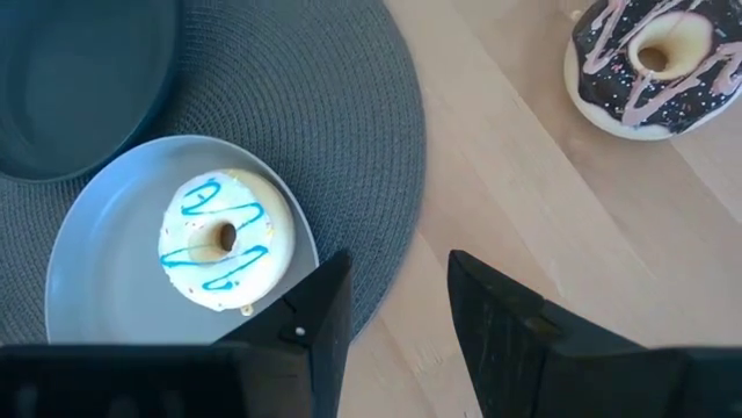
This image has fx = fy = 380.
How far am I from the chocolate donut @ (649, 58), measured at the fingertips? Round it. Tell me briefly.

Around 0.20 m to the chocolate donut @ (649, 58).

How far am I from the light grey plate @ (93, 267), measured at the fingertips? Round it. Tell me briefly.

Around 0.27 m to the light grey plate @ (93, 267).

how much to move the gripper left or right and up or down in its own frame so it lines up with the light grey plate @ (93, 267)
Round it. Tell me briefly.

You'd move 0.21 m to the left and 0.08 m down.

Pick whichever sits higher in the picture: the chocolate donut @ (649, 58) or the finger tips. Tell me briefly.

The chocolate donut @ (649, 58) is higher in the picture.

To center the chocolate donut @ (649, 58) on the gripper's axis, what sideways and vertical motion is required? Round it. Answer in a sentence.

Move the gripper 0.14 m to the right and 0.06 m up.

